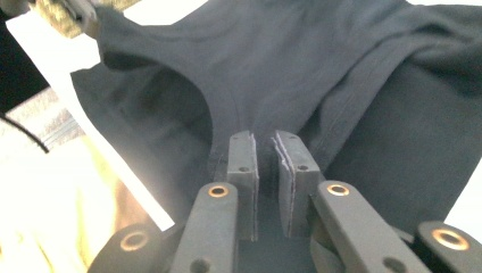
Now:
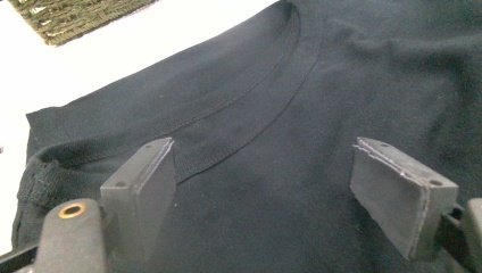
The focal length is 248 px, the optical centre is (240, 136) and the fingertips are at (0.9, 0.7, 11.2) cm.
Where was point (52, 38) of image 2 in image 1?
[68, 34]
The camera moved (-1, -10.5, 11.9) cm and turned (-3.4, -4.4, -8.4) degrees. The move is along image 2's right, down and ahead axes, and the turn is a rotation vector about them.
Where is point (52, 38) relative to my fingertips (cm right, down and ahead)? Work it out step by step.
In image 1: (68, 34)
Lens distortion: small
With the camera's turn undone = (68, 34) rotated by (3.4, 4.4, 8.4) degrees = (107, -1)
Shift in x = 107 - 52 = 55 px
Pixels from centre = 107 - 240 = -133 px
Depth = (focal length * move right - pixels from centre * move ahead) / shift = (248 * (-1) - (-133) * 11.9) / 55 = (-248 - (-1582.7)) / 55 = 1334.7 / 55 = 24.3 cm
Right of the camera ~ -18.6 cm
Down from the camera ~ -9.7 cm
From the fingertips = (right, down, depth) - fingertips = (-18.6, -9.7, 24.3) - (0.9, 0.7, 11.2) = (-19.5, -10.4, 13.1) cm
Between the fingers? no
